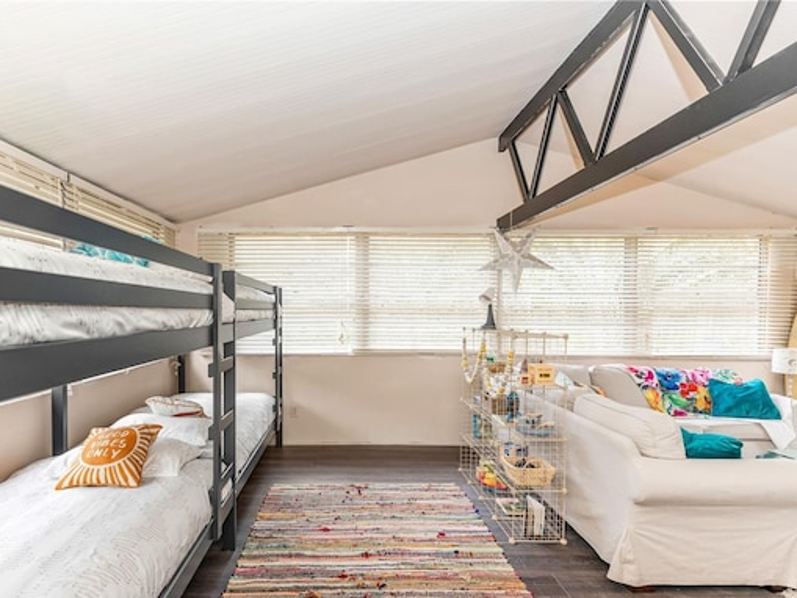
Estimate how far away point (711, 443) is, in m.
2.338
